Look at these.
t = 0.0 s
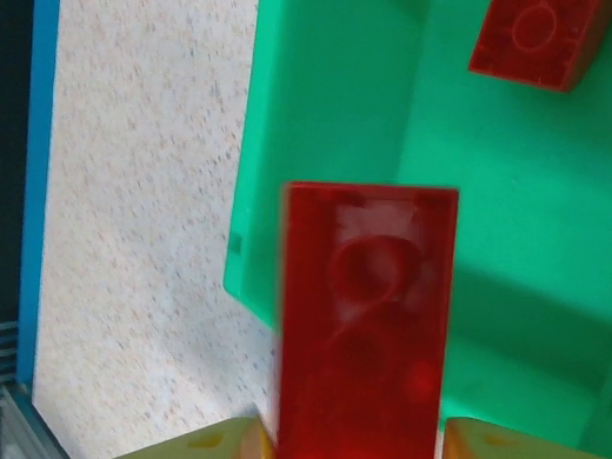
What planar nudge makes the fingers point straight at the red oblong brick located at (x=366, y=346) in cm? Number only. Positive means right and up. 0.3, 1.8
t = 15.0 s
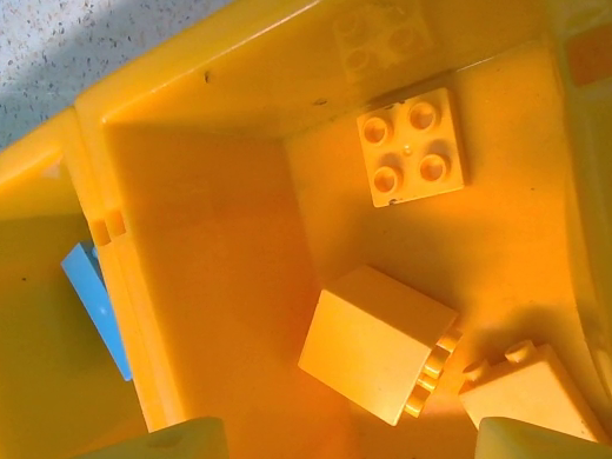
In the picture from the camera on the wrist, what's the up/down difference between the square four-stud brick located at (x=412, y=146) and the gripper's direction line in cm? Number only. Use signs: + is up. 4.2
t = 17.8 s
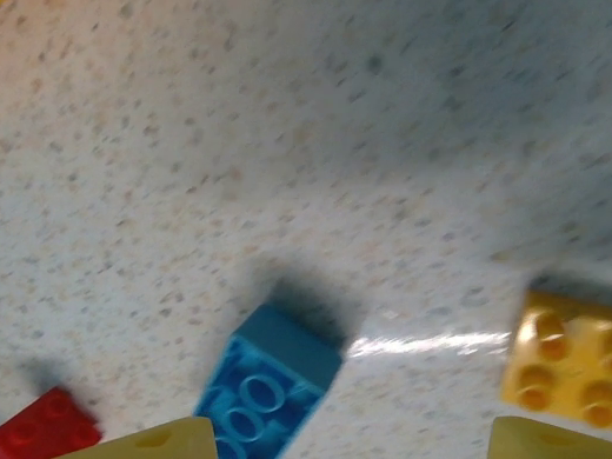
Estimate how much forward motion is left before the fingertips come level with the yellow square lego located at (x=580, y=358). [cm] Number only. 2.5
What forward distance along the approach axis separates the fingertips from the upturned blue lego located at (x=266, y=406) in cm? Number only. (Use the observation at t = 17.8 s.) 3.7
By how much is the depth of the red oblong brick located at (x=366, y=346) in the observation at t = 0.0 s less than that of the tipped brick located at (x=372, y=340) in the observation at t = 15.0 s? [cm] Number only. 5.0
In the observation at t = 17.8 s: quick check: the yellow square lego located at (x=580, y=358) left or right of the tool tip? right
